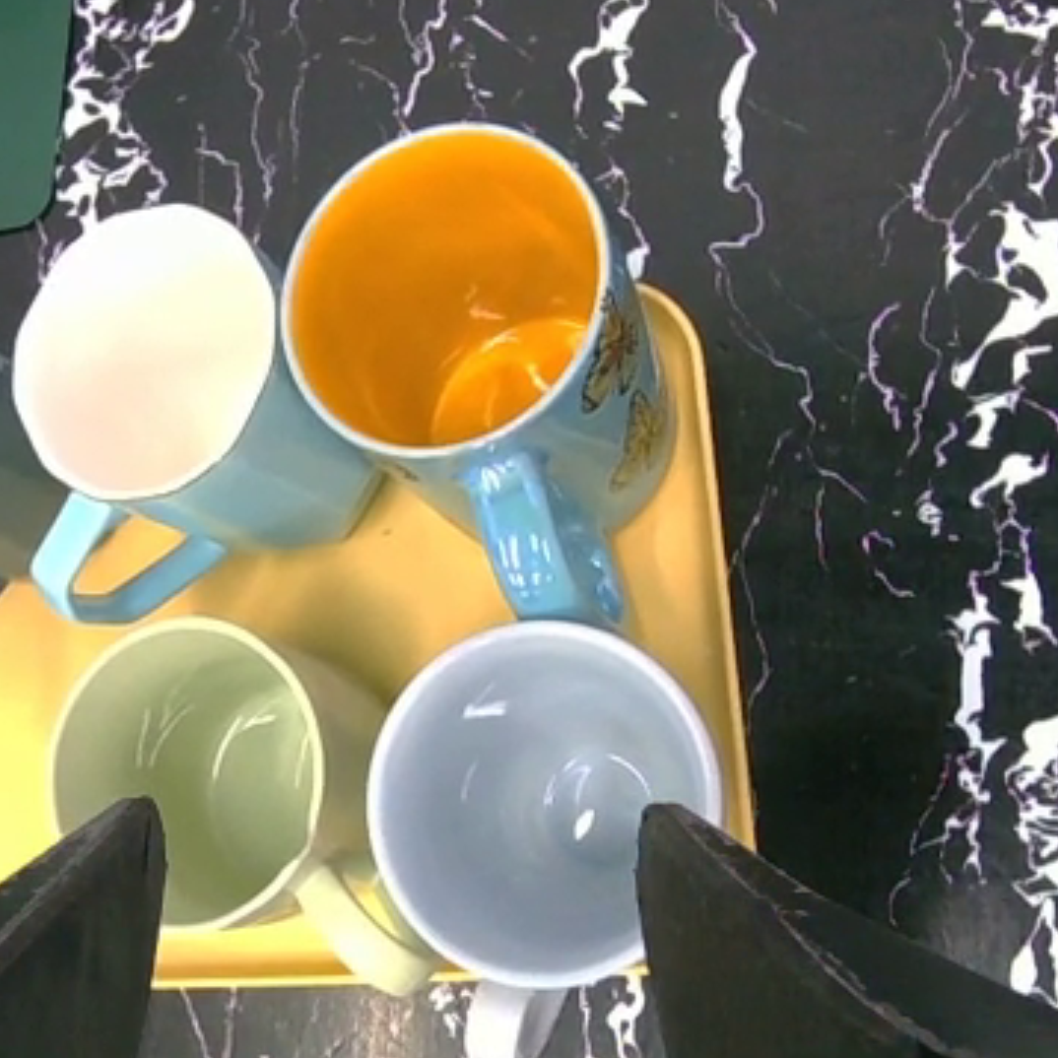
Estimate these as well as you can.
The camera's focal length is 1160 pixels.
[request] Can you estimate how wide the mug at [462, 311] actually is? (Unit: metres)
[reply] About 0.073 m.
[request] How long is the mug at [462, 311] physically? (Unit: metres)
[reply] About 0.130 m.
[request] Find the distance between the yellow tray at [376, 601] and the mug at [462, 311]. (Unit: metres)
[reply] About 0.100 m.
